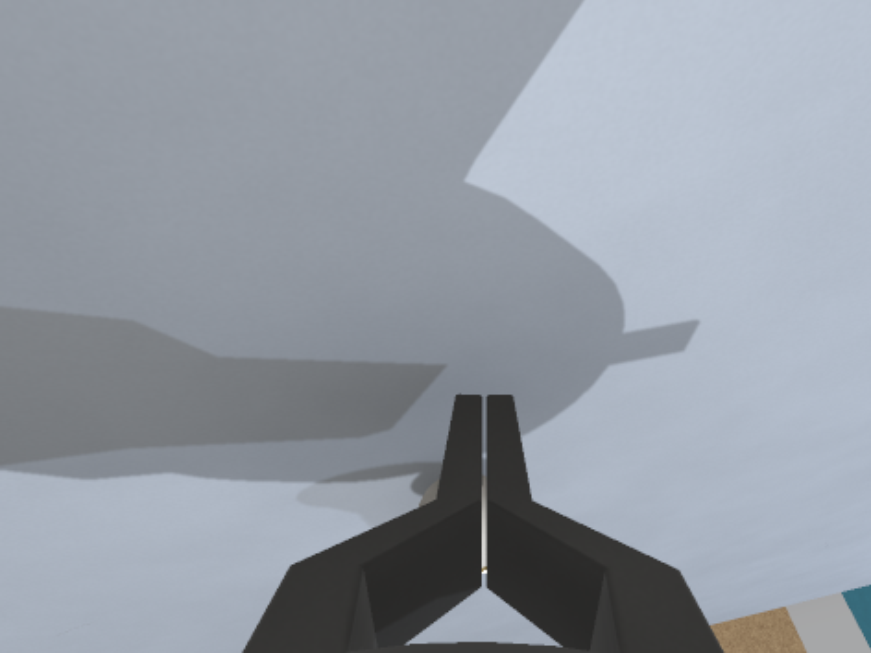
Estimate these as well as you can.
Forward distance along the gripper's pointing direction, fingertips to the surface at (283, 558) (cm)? 1.8
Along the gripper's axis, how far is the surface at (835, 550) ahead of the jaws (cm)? 13.5
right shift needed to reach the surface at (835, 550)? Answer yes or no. Yes
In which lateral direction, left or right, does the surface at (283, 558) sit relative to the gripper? left
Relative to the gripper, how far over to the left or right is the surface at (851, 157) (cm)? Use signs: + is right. +5.0
